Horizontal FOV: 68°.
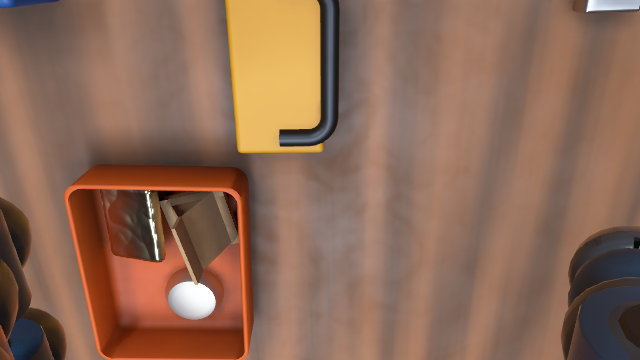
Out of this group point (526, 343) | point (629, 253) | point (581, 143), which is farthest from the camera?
point (526, 343)

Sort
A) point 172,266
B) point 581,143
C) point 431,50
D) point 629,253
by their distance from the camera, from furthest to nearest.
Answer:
point 172,266 → point 581,143 → point 431,50 → point 629,253

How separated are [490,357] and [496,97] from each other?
0.676 ft

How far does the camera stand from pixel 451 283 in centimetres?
33.5

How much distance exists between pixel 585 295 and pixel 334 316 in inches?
10.69

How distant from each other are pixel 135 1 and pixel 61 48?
0.170 feet

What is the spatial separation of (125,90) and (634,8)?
282 mm

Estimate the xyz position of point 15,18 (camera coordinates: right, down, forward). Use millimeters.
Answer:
(-167, -88, 259)

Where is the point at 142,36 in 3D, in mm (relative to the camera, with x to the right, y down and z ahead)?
(-99, -80, 263)

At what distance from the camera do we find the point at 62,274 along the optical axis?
328mm

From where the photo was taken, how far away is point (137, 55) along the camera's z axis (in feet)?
0.878

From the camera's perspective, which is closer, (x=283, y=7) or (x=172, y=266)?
(x=283, y=7)

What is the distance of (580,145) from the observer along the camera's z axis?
0.963 feet

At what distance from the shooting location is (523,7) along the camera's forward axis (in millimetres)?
260

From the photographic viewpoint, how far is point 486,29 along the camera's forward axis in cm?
26.4

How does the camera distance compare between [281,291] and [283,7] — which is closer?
[283,7]

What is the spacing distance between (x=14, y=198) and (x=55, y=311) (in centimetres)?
9.1

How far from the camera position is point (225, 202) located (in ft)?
0.958

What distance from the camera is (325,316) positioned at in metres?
0.346

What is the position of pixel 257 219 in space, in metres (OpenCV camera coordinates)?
(-0.041, 0.026, 0.312)

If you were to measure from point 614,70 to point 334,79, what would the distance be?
166mm

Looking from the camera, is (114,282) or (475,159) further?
(114,282)

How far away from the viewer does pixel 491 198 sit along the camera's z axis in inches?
12.12
